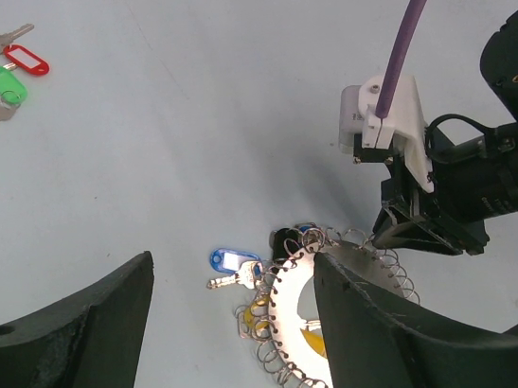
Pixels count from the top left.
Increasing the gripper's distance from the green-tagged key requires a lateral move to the right.
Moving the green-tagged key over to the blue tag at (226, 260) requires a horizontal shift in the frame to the right.
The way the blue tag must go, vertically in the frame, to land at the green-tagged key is up.
